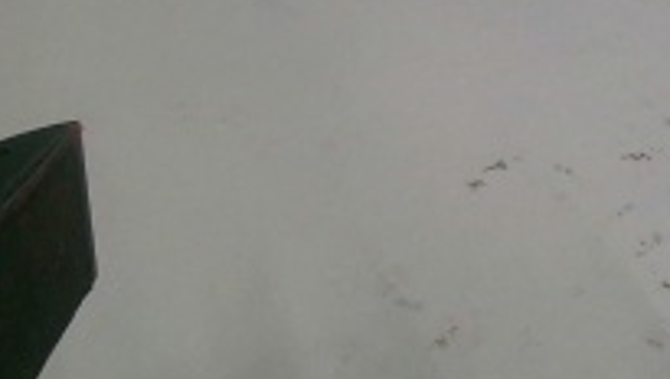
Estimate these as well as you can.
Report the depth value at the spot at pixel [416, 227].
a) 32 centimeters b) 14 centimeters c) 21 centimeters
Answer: c
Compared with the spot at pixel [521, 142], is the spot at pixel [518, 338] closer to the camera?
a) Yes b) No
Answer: a
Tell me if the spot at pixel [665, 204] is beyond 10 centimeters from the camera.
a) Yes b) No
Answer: a
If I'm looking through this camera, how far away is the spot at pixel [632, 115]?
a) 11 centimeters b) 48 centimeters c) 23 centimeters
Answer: c
